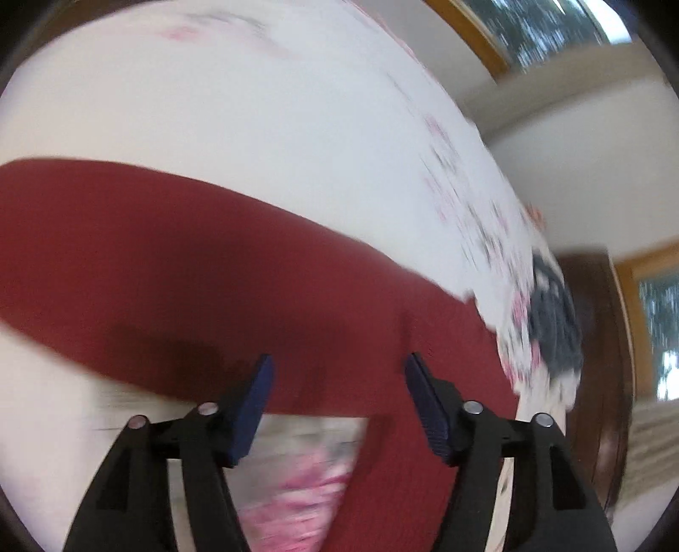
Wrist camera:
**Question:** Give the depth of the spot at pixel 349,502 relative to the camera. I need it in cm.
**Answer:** 17.6

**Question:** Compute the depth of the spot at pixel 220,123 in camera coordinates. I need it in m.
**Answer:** 0.187

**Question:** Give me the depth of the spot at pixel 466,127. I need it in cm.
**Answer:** 86.5

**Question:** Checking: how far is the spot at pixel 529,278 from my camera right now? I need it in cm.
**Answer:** 83.7

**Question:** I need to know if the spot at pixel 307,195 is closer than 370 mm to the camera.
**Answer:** Yep

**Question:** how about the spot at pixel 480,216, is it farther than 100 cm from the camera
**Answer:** Nope

